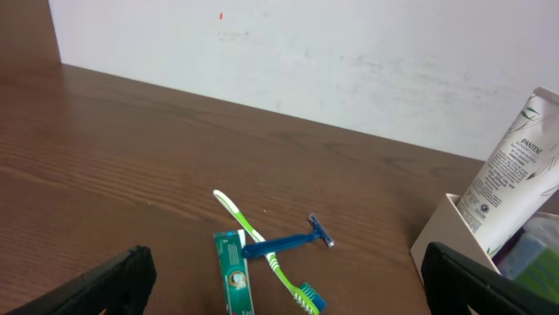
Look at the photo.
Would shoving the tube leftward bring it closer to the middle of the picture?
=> Yes.
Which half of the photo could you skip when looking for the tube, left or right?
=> Left.
